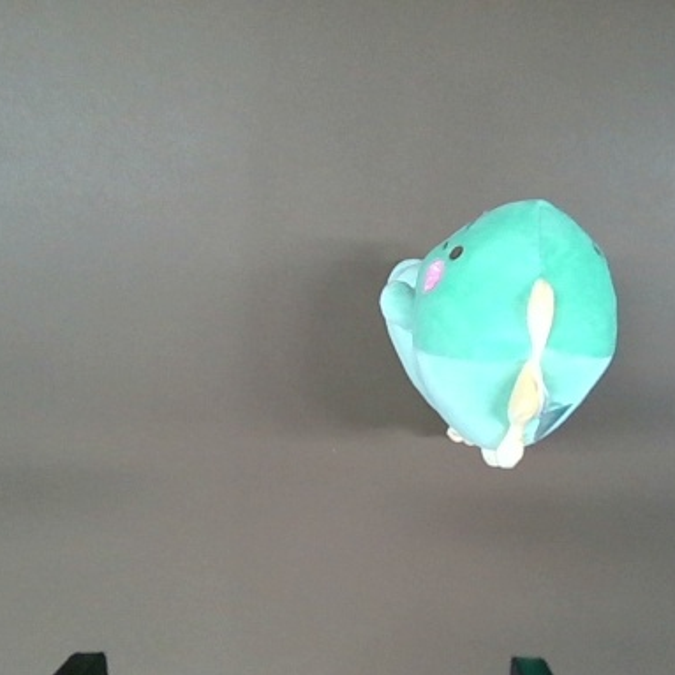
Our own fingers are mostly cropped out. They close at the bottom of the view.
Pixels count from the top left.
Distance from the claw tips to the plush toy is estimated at 20.1 cm.
